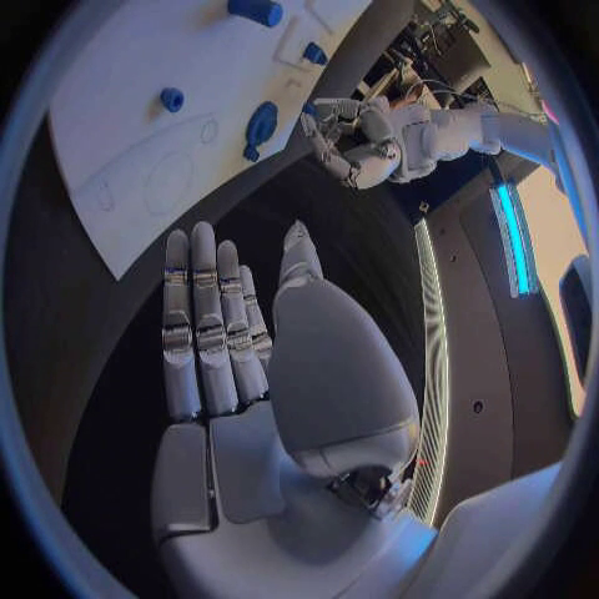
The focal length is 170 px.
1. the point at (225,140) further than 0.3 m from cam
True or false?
false
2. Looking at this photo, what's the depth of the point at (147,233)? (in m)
0.144
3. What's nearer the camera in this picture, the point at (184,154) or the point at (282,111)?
point at (184,154)
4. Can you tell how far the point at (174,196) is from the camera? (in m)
0.152
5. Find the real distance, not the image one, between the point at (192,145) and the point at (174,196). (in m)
0.053
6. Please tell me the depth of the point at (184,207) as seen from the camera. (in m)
0.182
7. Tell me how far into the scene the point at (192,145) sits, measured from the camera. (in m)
0.128
